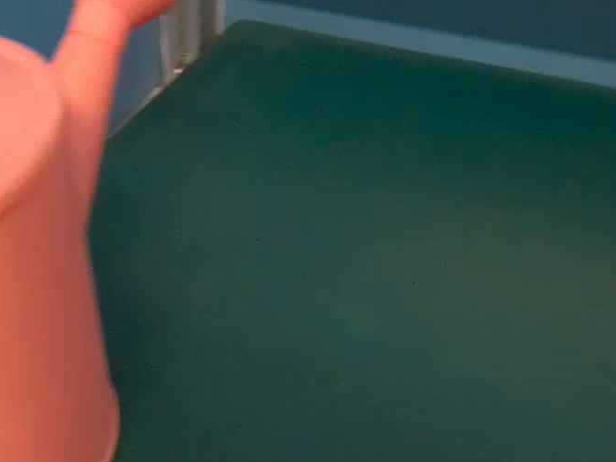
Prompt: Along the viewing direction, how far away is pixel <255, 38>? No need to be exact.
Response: approximately 44 centimetres

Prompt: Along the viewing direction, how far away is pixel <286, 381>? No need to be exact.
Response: approximately 23 centimetres

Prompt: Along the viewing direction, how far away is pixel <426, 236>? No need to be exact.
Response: approximately 30 centimetres

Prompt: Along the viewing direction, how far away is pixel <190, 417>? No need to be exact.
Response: approximately 22 centimetres

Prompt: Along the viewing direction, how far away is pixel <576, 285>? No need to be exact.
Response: approximately 29 centimetres

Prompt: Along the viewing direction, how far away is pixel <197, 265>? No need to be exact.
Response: approximately 27 centimetres

